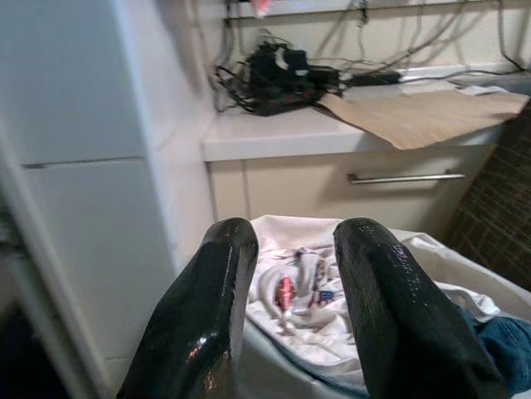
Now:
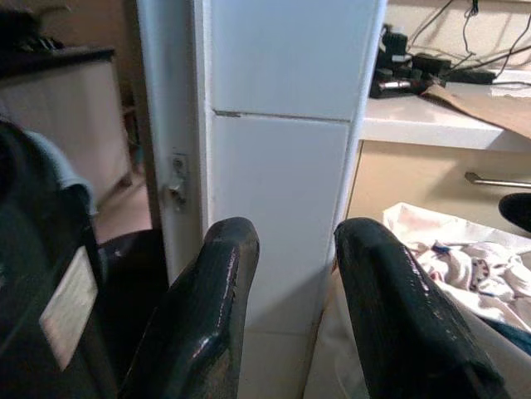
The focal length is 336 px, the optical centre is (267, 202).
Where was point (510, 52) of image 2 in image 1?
[410, 52]
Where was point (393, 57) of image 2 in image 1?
[297, 72]
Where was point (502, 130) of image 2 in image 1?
[363, 132]
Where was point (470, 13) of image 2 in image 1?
[361, 22]
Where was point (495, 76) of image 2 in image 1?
[401, 75]
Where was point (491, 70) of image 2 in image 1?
[398, 70]
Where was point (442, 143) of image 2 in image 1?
[315, 151]
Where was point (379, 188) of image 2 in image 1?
[270, 200]
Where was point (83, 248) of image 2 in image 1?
out of view
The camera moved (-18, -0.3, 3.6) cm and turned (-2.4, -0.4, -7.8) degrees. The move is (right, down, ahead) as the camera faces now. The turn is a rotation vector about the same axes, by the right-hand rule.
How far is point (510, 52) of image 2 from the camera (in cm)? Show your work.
Same point in image 1: (410, 52)
Lens distortion: small
Without the rotation = (410, 52) rotated by (2.4, 0.4, 7.8) degrees = (436, 56)
Shift in x = 436 - 510 = -74 px
Pixels from centre = 436 - 267 = 169 px
Depth = (focal length * move right - pixels from centre * move ahead) / shift = (336 * (-18) - 169 * 3.6) / (-74) = (-6048 - 608.4) / (-74) = -6656.4 / (-74) = 90.0 cm
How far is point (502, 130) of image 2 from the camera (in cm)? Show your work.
Same point in image 1: (363, 132)
Lens distortion: small
Without the rotation = (363, 132) rotated by (2.4, 0.4, 7.8) degrees = (376, 131)
Shift in x = 376 - 502 = -126 px
Pixels from centre = 376 - 267 = 109 px
Depth = (focal length * move right - pixels from centre * move ahead) / shift = (336 * (-18) - 109 * 3.6) / (-126) = (-6048 - 392.4) / (-126) = -6440.4 / (-126) = 51.1 cm
